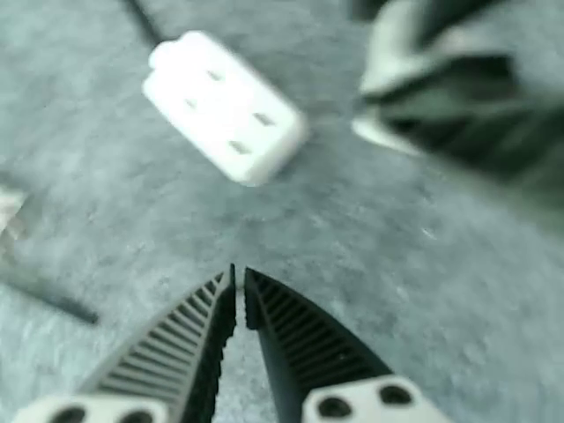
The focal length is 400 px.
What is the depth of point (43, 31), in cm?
12.6
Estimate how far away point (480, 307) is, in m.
0.127
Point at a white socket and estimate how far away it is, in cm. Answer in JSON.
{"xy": [225, 106], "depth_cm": 11.8}
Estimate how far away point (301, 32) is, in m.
0.117
